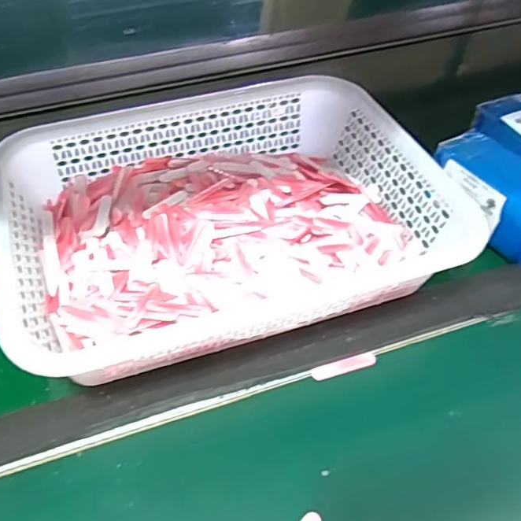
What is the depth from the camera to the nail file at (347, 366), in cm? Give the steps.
Edge pixels: (311, 376), (376, 356)
Real size across the line of sight ≈ 5.2 cm
Apparent size = √((376 − 311)² + (376 − 356)²) = 68 px
Focal length ≈ 520 px
Distance from the camera = focal length × real size ÷ apparent size = 520 × 5.2 ÷ 68 = 39.8 cm
